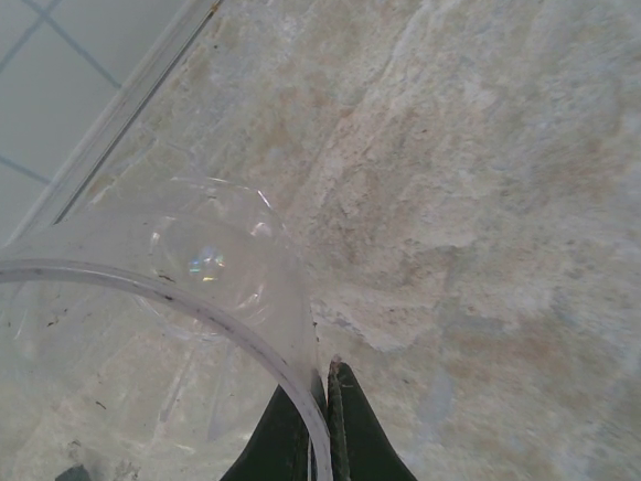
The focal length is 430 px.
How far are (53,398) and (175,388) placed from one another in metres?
0.056

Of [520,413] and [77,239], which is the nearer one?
[520,413]

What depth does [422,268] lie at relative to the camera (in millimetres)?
172

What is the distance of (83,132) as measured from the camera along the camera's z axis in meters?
0.251

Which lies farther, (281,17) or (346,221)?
(281,17)

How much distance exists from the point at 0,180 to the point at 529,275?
0.256 meters

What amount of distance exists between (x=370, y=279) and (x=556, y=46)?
12.9 cm

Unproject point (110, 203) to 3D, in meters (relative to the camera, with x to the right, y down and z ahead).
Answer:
(-0.097, -0.017, 0.197)

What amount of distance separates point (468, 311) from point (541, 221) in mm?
46

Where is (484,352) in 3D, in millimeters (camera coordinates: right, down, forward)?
(61, 42, 162)

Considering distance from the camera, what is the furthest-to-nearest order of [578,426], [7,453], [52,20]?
[52,20], [7,453], [578,426]

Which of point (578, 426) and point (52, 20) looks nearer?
point (578, 426)

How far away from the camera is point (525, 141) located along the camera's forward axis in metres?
0.178

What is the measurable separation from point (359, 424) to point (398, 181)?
12.8 centimetres

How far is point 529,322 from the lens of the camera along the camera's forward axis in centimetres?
16.2

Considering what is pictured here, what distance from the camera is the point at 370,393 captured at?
0.164 meters

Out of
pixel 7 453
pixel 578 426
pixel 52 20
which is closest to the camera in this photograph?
pixel 578 426

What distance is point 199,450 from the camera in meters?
0.165

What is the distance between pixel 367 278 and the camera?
17.4 cm

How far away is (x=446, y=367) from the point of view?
0.162 metres

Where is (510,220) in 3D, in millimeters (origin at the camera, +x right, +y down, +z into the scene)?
(75, -8, 172)

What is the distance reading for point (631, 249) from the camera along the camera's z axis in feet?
0.537

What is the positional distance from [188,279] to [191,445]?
0.211 ft
